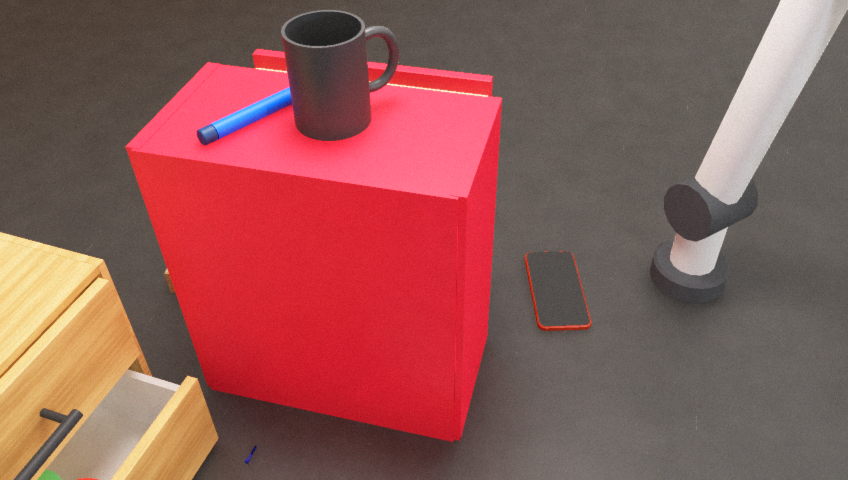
### So which is further, the spot at pixel (x=50, y=423) or the phone @ (x=557, y=291)?
The phone @ (x=557, y=291)

### What distance separates the marker @ (x=244, y=117) from the camera? Round it.
0.69 m

### closest to cam between the spot at pixel (x=706, y=58) and the mug @ (x=333, y=72)?
The mug @ (x=333, y=72)

